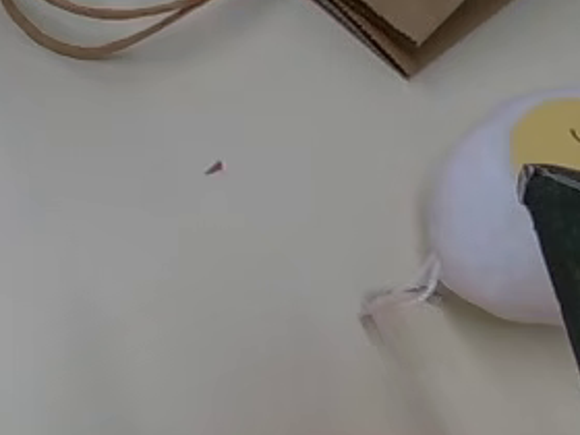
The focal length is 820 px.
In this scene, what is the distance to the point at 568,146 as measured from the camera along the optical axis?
0.789ft

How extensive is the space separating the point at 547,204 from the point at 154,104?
18.0cm

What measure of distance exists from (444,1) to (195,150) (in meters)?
0.100

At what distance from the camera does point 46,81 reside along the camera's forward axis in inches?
10.25

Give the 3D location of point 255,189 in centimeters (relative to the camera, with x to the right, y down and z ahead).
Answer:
(-1.1, -0.9, 26.0)

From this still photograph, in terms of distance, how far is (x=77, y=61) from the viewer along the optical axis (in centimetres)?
26.6

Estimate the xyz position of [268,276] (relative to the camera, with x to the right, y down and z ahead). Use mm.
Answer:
(-7, 17, 249)

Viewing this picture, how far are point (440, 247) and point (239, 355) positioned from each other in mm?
65

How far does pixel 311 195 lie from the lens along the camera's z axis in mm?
262

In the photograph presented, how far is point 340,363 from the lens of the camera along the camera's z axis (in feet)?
0.799

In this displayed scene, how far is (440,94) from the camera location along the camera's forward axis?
0.287 m

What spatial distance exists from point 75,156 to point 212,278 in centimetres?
5.8

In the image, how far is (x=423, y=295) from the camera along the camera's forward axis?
255 mm

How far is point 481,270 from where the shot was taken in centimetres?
23.4

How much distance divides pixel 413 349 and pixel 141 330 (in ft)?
0.257

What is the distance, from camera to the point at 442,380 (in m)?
0.248

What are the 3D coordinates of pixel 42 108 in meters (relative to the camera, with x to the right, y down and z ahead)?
(-0.080, -0.035, 0.256)

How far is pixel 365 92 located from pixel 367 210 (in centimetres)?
4.4
